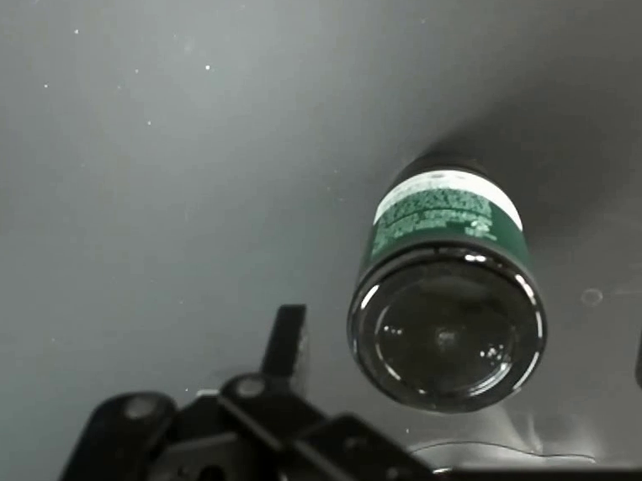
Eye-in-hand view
I need to know whether the bottle is too wide for fingers that open to 4 cm. Is it? Answer yes or no.
yes

which way must the white sticker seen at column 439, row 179 travel sideways to end up centred in the photo?
left

The white sticker remains still. In the picture, must the bottle travel down or up to get to it?
up

Does the bottle have to move left or right to be centred horizontally in the picture?
left

